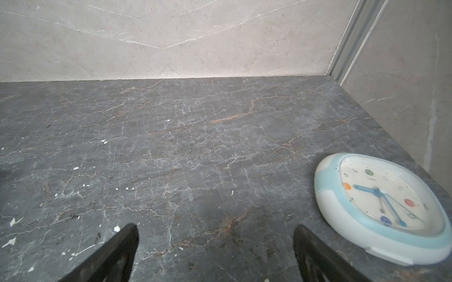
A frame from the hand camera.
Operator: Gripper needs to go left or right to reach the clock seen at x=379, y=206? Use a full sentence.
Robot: To bring the tool in line with the clock seen at x=379, y=206, nudge it right.
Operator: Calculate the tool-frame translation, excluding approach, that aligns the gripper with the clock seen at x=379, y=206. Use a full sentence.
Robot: The alignment correction needed for the clock seen at x=379, y=206 in gripper coordinates is 15.8 centimeters to the right and 3.2 centimeters down.
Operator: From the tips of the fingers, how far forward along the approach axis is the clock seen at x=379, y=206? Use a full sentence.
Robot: Along where the gripper points, the separation between its tips and the clock seen at x=379, y=206 is 4.6 centimeters.
